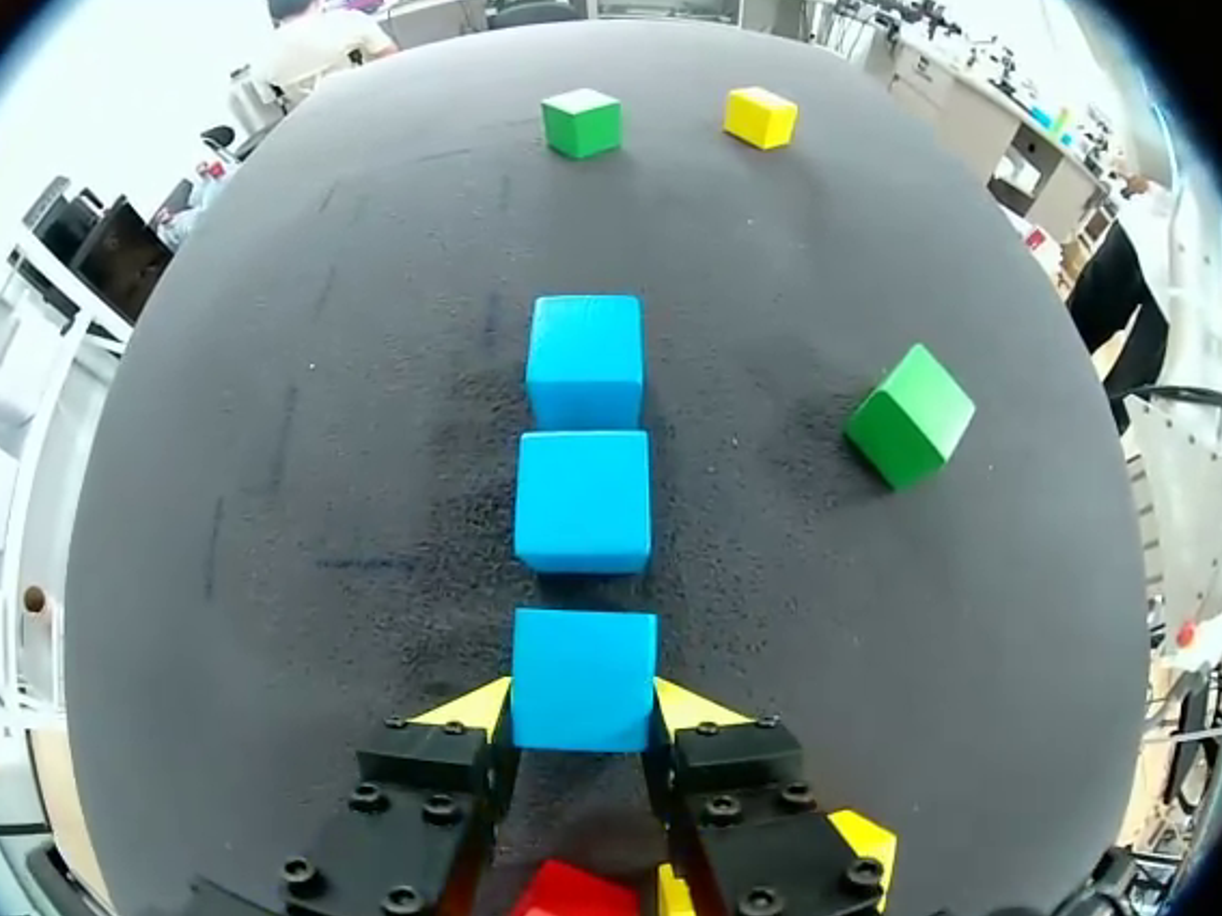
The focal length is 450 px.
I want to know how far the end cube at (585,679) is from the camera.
About 8.8cm
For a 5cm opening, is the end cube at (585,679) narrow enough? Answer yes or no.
Yes
